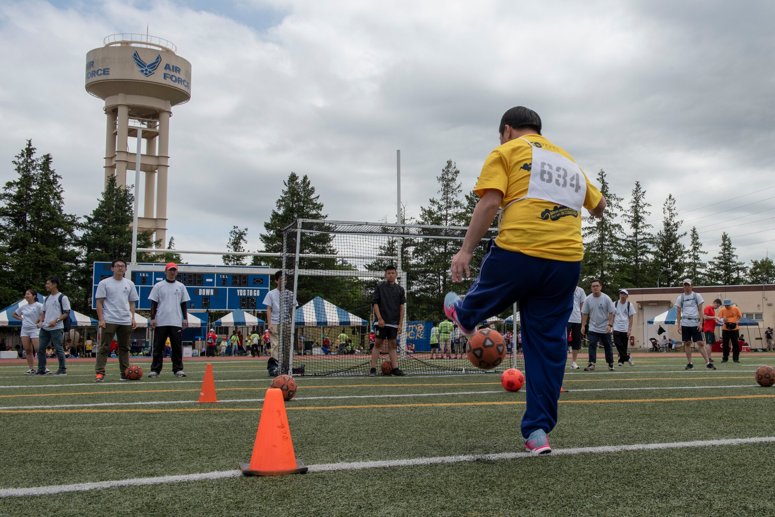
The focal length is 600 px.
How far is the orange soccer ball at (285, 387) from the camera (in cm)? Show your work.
Opposite edges: (274, 377), (295, 395)
Physical span ≈ 28.6 cm
Span in the image = sqrt((295 - 274)^2 + (395 - 377)^2) = 28 px
Distance = focal length * physical span / span in the image = 600 * 28.6 / 28 = 612.9 cm
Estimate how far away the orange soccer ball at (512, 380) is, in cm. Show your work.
Opposite edges: (500, 380), (524, 380)
Physical span ≈ 29.3 cm
Span in the image = 524 - 500 = 24 px
Distance = focal length * physical span / span in the image = 600 * 29.3 / 24 = 732.5 cm
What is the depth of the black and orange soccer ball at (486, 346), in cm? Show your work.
Opposite edges: (486, 328), (486, 369)
Physical span ≈ 28.9 cm
Span in the image = 369 - 328 = 41 px
Distance = focal length * physical span / span in the image = 600 * 28.9 / 41 = 422.9 cm
